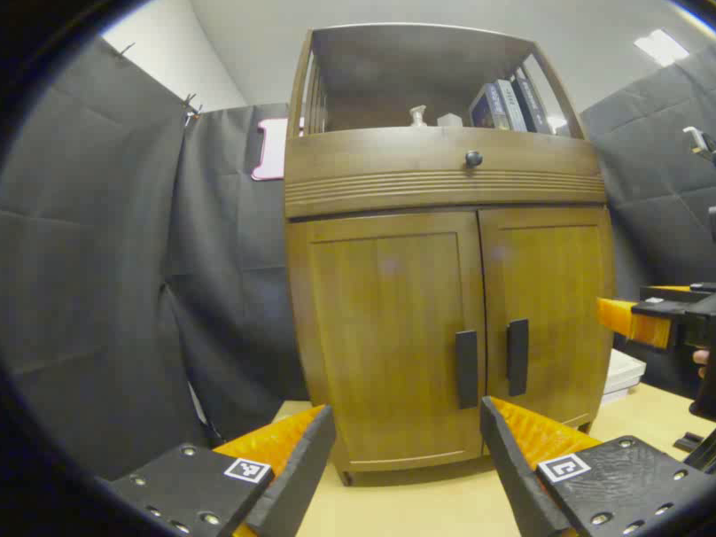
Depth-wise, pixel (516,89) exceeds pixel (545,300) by five inches.
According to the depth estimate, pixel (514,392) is seventeen inches from the camera.
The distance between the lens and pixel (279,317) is forty-four inches.
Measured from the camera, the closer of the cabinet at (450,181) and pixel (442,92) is the cabinet at (450,181).
